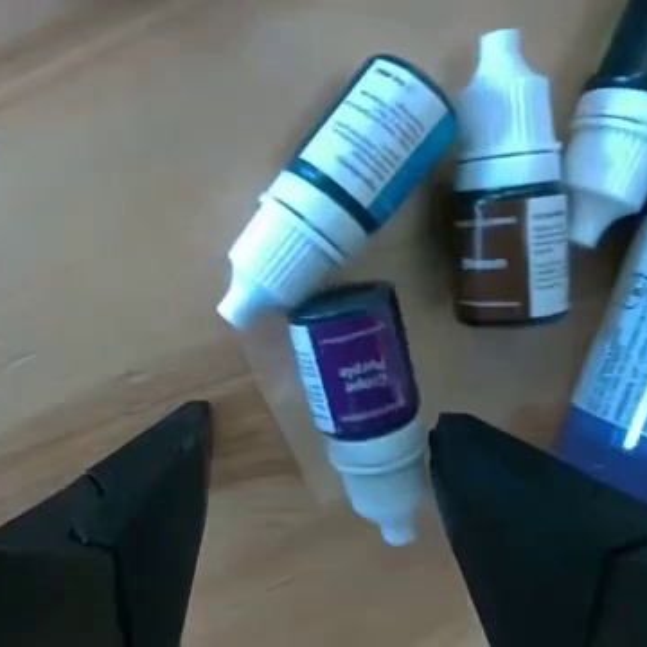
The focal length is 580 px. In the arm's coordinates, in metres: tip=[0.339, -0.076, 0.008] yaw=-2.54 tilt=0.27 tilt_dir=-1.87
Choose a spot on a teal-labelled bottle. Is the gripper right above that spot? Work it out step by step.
Teal-labelled bottle: pixel (347, 153)
Going straight down, the gripper lands at: (324, 431)
Offset right in the picture ≈ 0.001 m
Offset up in the picture ≈ 0.049 m
Picture right, in the arm's axes = (cos(yaw), sin(yaw)) = (cos(-2.54), sin(-2.54)) = (-0.824, -0.566)
Picture up, in the arm's axes = (-sin(yaw), cos(yaw)) = (0.566, -0.824)
Move = offset right × picture right + offset up × picture up = 0.001 × (-0.824, -0.566) + 0.049 × (0.566, -0.824) = (0.027, -0.041) m
New position = tip + move = (0.339, -0.076) + (0.027, -0.041) = (0.366, -0.117) m
Distance to move = √(0.027² + (-0.041)²) = 0.049 m
Lined up (within 0.02 m)? 0.049 ≥ 0.02, so no
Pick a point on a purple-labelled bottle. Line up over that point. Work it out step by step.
Purple-labelled bottle: pixel (356, 387)
Going straight down, the gripper lands at: (324, 431)
Offset right in the picture ≈ 0.002 m
Offset up in the picture ≈ 0.011 m
Picture right, in the arm's axes = (cos(yaw), sin(yaw)) = (cos(-2.54), sin(-2.54)) = (-0.824, -0.566)
Picture up, in the arm's axes = (-sin(yaw), cos(yaw)) = (0.566, -0.824)
Move = offset right × picture right + offset up × picture up = 0.002 × (-0.824, -0.566) + 0.011 × (0.566, -0.824) = (0.005, -0.010) m
New position = tip + move = (0.339, -0.076) + (0.005, -0.010) = (0.344, -0.086) m
Distance to move = √(0.005² + (-0.010)²) = 0.011 m
Lined up already (within 0.02 m)? 0.011 < 0.02, so yes
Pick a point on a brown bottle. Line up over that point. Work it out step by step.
Brown bottle: pixel (513, 225)
Going straight down, the gripper lands at: (324, 431)
Offset right in the picture ≈ 0.030 m
Offset up in the picture ≈ 0.037 m
Picture right, in the arm's axes = (cos(yaw), sin(yaw)) = (cos(-2.54), sin(-2.54)) = (-0.824, -0.566)
Picture up, in the arm's axes = (-sin(yaw), cos(yaw)) = (0.566, -0.824)
Move = offset right × picture right + offset up × picture up = 0.030 × (-0.824, -0.566) + 0.037 × (0.566, -0.824) = (-0.004, -0.047) m
New position = tip + move = (0.339, -0.076) + (-0.004, -0.047) = (0.335, -0.123) m
Distance to move = √((-0.004)² + (-0.047)²) = 0.047 m
Lined up already (within 0.02 m)? 0.047 ≥ 0.02, so no
